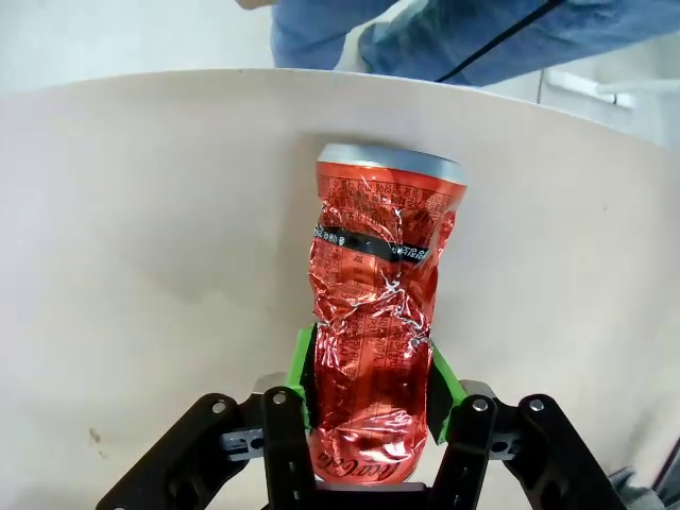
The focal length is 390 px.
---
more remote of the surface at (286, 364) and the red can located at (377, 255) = The surface at (286, 364)
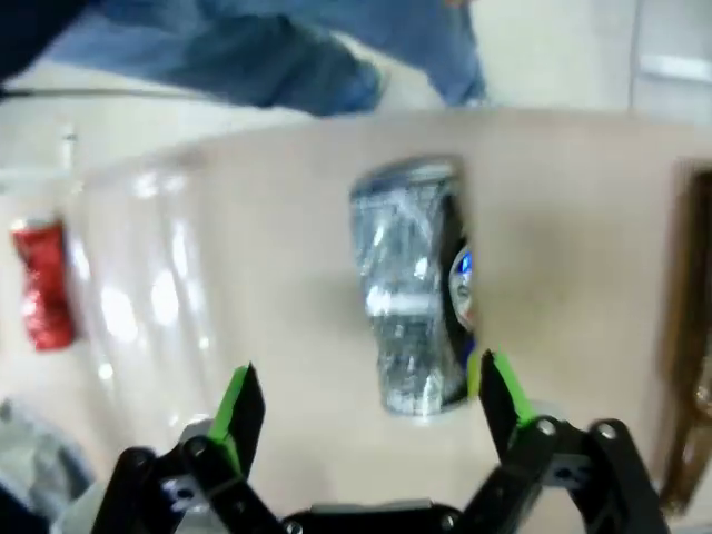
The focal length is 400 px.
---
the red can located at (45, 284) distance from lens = 12 in
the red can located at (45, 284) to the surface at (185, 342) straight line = 7 in
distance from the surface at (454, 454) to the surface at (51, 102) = 82 in
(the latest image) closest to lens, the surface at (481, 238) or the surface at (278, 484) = The surface at (481, 238)
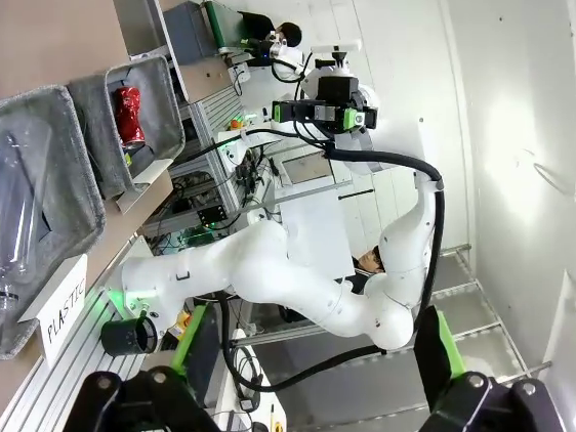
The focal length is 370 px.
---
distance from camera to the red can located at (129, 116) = 27 in
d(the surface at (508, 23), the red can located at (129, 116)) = 109 in
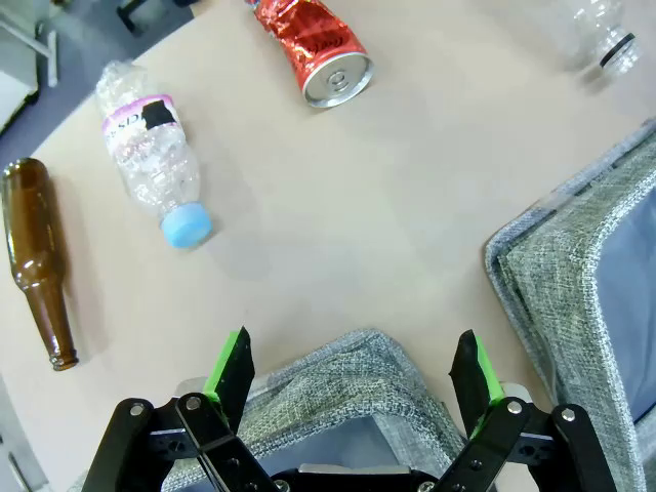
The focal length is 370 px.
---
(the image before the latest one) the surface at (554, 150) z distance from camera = 81 in
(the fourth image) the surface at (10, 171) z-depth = 10 in
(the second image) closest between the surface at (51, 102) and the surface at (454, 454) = The surface at (454, 454)
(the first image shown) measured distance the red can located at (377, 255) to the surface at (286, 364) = 3 in
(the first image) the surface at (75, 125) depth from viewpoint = 5 in
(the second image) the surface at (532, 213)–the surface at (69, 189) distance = 15 in
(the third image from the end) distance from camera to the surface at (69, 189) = 12 in
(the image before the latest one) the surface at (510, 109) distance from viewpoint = 99 in
